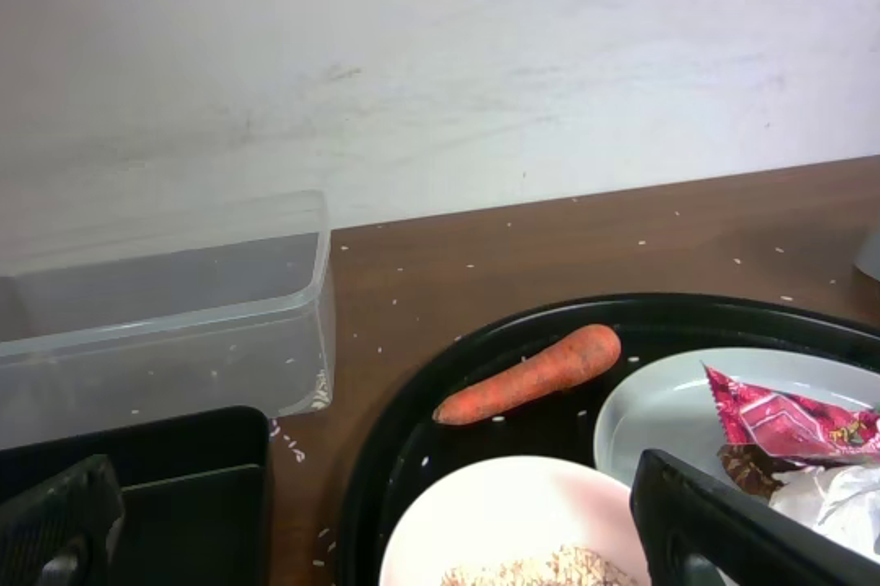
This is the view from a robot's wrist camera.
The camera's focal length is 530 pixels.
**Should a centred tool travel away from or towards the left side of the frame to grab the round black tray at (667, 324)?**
Away from

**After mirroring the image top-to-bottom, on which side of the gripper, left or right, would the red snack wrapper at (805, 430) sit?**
Right

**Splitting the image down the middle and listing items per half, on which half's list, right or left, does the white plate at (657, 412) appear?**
Right

